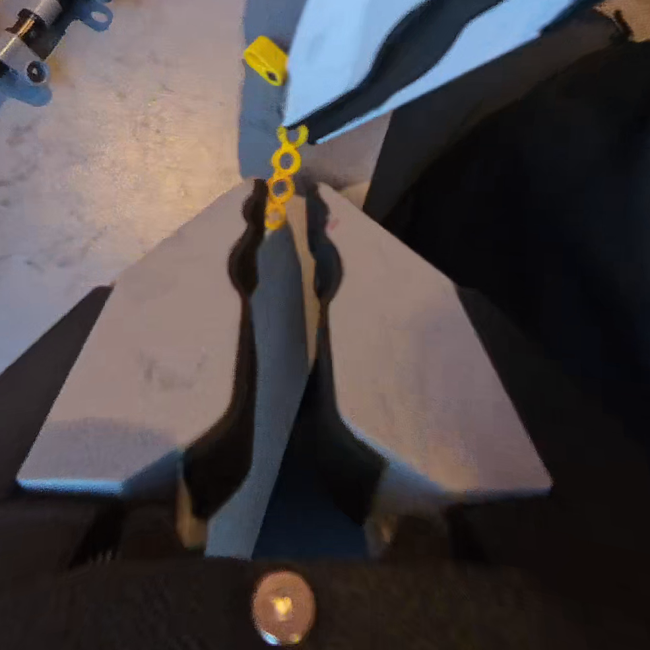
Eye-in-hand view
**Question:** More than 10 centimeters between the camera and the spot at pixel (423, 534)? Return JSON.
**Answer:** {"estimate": false}

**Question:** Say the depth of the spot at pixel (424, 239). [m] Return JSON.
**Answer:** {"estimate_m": 0.277}

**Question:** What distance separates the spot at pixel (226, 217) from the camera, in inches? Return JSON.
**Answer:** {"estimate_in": 4.3}

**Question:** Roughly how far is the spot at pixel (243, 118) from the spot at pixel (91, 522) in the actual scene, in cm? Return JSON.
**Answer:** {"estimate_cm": 13.4}

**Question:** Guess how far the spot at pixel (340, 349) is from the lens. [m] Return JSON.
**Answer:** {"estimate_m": 0.085}

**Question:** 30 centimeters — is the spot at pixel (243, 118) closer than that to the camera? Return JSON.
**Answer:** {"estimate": true}

